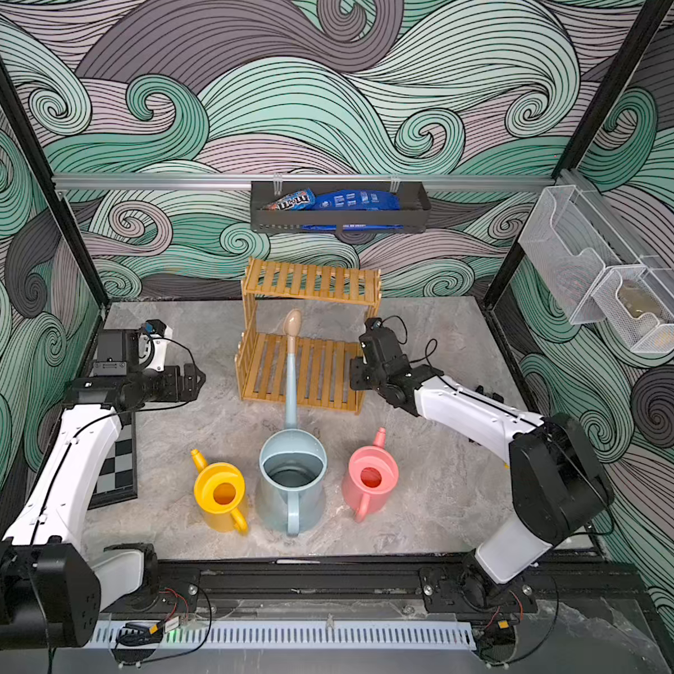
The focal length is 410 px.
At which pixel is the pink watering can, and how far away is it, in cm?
(373, 471), 78.4 cm
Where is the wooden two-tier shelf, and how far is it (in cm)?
(327, 309), 122.6 cm
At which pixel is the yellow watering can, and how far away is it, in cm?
(220, 487), 76.9 cm
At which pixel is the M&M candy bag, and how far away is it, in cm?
(303, 200), 93.4 cm
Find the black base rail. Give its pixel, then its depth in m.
(309, 588), 0.761 m
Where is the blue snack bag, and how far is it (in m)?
(337, 199), 0.943 m
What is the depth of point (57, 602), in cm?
38.8
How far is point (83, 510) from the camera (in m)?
0.460
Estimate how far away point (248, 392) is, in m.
1.006
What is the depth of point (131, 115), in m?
0.873
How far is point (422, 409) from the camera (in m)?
0.635
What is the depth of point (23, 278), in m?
0.905
